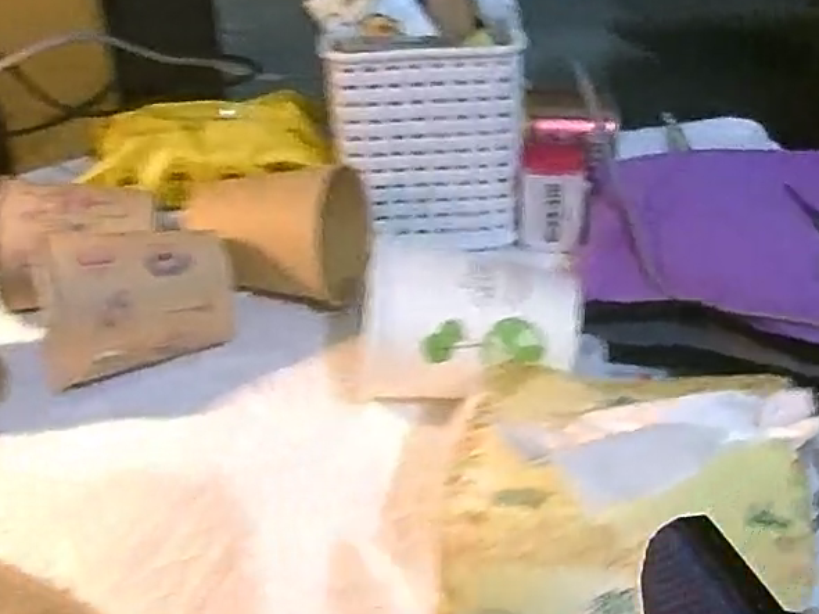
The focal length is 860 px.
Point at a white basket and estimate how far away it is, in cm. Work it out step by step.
Position in the image: (428, 126)
Edge pixels: (340, 148), (520, 139)
Apparent size = √((520 − 340)² + (148 − 139)²) = 180 px
True size ≈ 9.2 cm
Depth = focal length × true size / apparent size = 860 × 9.2 / 180 = 44.0 cm
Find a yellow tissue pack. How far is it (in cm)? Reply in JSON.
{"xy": [545, 564], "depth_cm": 23.4}
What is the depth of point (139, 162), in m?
0.46
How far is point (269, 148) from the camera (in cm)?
45.6
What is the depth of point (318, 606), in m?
0.28
